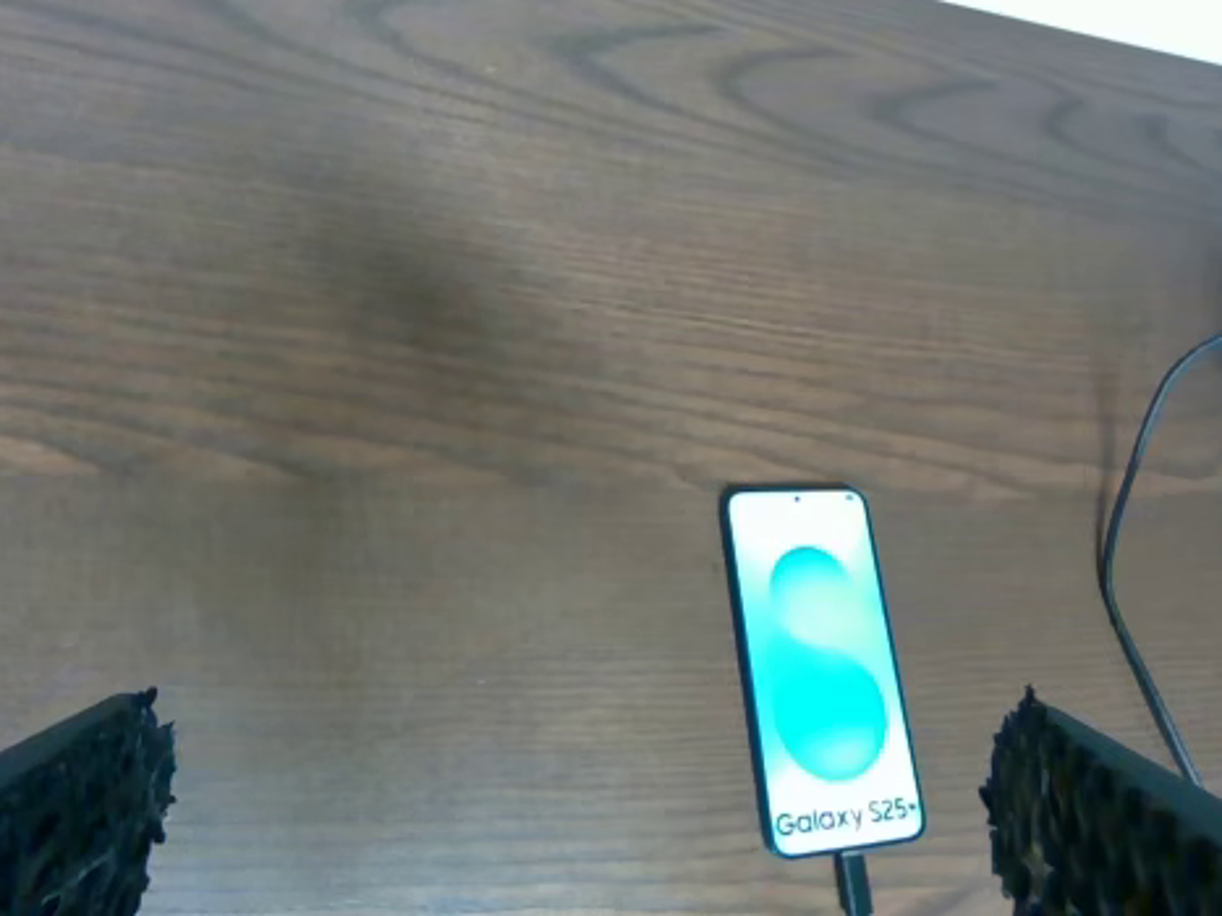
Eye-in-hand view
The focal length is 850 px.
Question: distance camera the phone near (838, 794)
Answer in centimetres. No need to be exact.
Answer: 36 cm

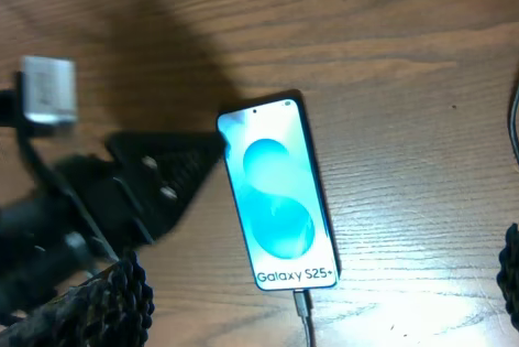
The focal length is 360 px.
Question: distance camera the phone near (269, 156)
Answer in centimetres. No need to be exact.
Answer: 28 cm

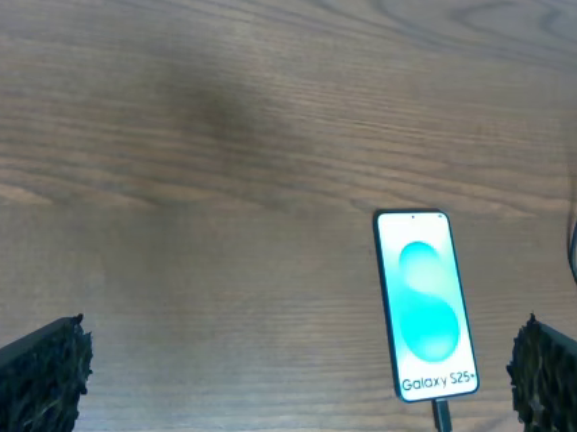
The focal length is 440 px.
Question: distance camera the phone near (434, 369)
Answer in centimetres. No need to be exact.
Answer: 36 cm

